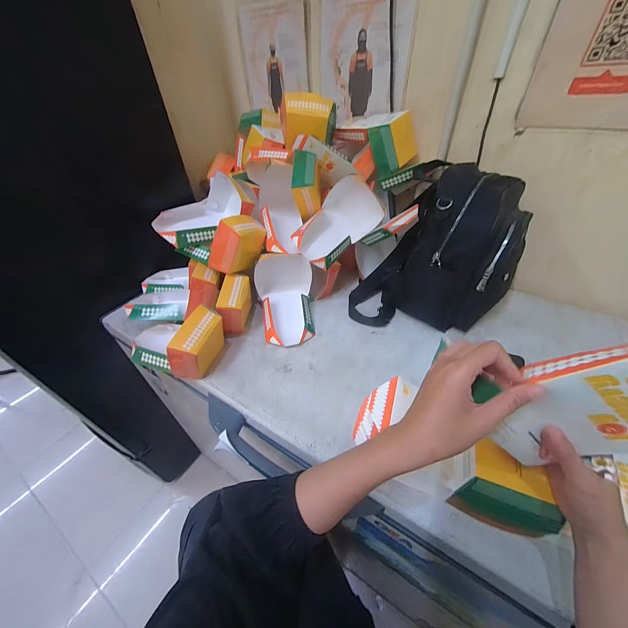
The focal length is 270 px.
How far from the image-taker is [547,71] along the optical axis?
47.0 cm

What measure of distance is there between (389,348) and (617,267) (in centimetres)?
51.7

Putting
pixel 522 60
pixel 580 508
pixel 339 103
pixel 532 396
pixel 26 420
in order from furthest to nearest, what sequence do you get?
pixel 26 420 > pixel 339 103 > pixel 522 60 > pixel 580 508 > pixel 532 396

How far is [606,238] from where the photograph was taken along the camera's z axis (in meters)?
0.557

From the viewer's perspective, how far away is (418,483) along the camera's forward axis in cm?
37.0

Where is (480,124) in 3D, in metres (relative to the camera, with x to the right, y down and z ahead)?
(0.344, -0.393, 0.557)

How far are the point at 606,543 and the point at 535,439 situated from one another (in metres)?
0.096

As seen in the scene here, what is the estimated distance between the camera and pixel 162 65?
2.088 feet

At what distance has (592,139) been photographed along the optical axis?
0.493 meters

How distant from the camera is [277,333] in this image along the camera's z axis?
0.572 metres

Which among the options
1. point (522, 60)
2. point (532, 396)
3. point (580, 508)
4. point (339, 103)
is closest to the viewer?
point (532, 396)

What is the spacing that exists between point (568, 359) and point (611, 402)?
0.132 ft

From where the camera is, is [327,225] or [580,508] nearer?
[580,508]

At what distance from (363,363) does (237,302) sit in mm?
275

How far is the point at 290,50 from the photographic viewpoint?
0.648m

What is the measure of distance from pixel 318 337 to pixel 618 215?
640mm

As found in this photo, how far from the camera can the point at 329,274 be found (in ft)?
2.029

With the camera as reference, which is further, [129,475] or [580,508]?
[129,475]

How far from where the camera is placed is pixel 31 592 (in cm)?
88.1

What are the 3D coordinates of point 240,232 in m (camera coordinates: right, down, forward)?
(-0.139, -0.154, 0.506)

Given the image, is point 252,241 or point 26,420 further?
point 26,420

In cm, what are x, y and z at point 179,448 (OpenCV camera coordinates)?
(-57.0, 57.2, 114.2)

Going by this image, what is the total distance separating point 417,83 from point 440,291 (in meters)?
0.445
